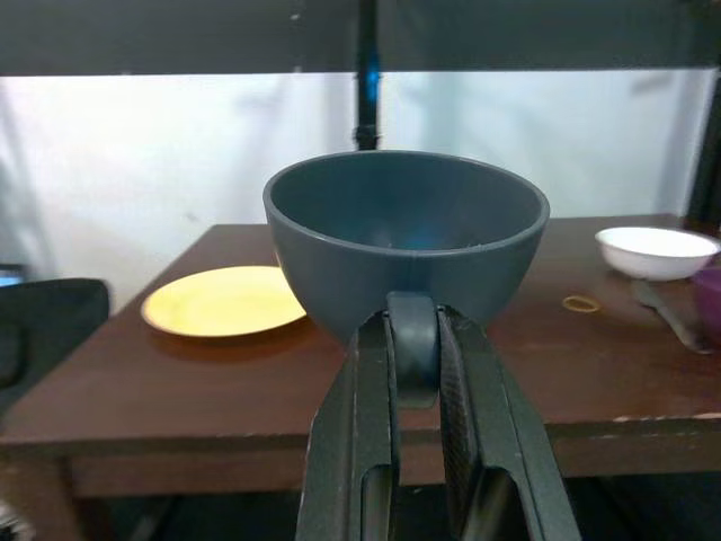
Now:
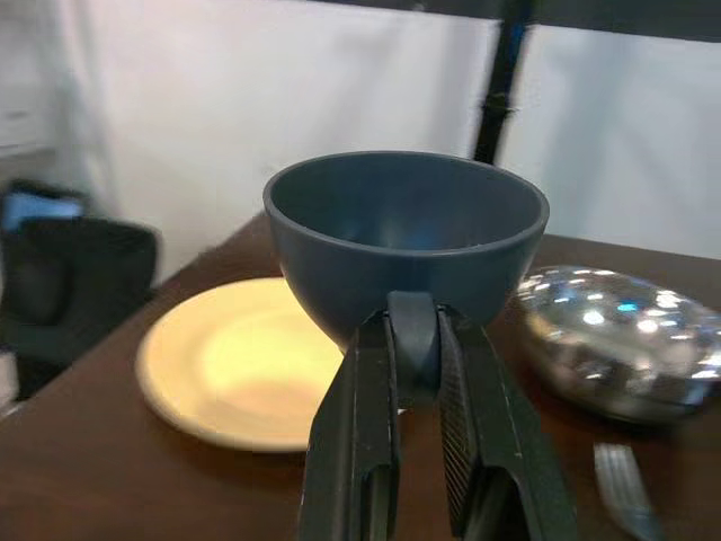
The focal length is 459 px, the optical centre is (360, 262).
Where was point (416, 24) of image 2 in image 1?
[298, 81]
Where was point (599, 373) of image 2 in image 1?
hidden
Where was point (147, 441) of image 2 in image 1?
[149, 360]
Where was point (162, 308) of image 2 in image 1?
[136, 303]
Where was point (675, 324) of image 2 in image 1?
hidden
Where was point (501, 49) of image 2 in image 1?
[361, 93]
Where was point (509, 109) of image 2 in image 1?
[377, 136]
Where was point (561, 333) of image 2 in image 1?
hidden
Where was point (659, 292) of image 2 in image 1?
hidden
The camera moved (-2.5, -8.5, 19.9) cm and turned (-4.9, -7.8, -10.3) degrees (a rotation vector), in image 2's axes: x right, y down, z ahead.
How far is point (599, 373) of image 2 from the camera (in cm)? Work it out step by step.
Same point in image 1: hidden, so can't triangulate
Depth by eye ≈ 31.3 cm
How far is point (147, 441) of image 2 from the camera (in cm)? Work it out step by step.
Same point in image 1: (149, 360)
Lens distortion: small
With the camera's turn undone = (149, 360) rotated by (4.9, 7.8, 10.3) degrees = (213, 285)
Shift in y = 285 - 441 = -156 px
Pixels from centre = 285 - 262 = 23 px
Depth = (focal length · move down - pixels from centre · move ahead) / shift = (459 · (-8.5) - 23 · 19.9) / (-156) = (-3901.5 - 457.7) / (-156) = -4359.2 / (-156) = 27.9 cm
